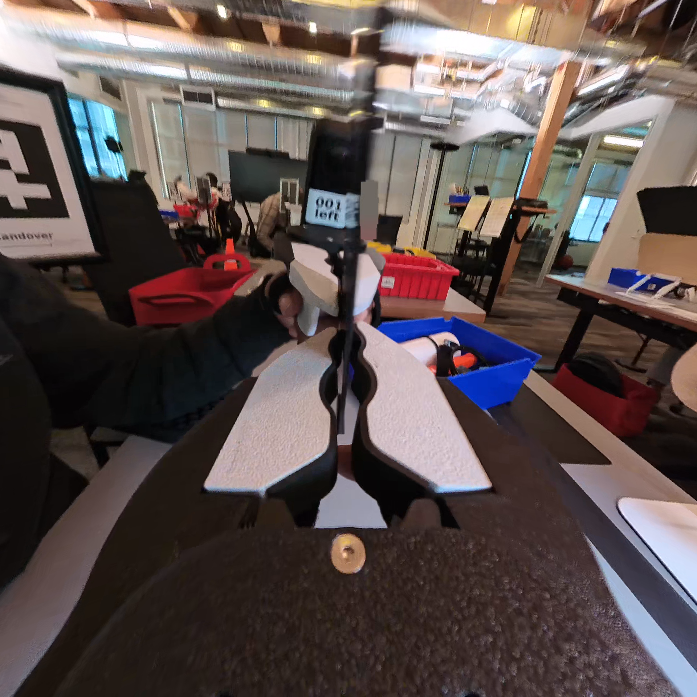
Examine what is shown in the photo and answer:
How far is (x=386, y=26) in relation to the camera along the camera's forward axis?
2.684 m

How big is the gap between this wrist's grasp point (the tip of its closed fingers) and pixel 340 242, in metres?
0.132

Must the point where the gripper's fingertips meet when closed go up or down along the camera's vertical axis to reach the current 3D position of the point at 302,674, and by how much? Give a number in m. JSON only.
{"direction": "down", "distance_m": 0.051}

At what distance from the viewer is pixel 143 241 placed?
39.90 inches

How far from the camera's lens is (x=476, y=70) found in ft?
14.240

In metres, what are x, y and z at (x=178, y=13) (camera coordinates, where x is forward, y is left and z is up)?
(3.642, 2.122, 4.175)

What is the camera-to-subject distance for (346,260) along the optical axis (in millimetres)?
102

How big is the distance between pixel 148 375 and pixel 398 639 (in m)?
0.409

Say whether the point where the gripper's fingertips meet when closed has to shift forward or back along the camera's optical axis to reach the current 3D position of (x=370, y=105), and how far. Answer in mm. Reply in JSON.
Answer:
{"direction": "back", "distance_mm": 48}

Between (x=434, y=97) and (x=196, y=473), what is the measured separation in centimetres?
669.4

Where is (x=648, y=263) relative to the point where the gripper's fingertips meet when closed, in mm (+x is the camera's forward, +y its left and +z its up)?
(1505, -1694, 471)

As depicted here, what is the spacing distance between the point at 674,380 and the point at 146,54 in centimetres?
629.4

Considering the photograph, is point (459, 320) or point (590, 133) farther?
point (590, 133)

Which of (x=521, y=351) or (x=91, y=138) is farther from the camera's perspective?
(x=91, y=138)

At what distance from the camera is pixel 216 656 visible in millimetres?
39

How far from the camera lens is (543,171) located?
12.480ft

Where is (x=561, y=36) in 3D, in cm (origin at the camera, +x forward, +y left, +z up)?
(286.6, -209.1, 305.5)

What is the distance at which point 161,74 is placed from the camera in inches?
172.95

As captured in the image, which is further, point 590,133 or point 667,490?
point 590,133

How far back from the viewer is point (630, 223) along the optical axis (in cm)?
399.1

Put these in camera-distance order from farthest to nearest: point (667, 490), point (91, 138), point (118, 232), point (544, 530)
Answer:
1. point (91, 138)
2. point (118, 232)
3. point (667, 490)
4. point (544, 530)

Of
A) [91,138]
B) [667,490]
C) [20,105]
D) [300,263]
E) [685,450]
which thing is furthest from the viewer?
[91,138]

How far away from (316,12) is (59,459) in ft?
13.022

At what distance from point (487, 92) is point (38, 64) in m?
6.368

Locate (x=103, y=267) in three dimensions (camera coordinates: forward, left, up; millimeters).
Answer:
(840, 704, 232)

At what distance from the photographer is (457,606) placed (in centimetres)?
4.3

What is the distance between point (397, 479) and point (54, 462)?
1.412 feet
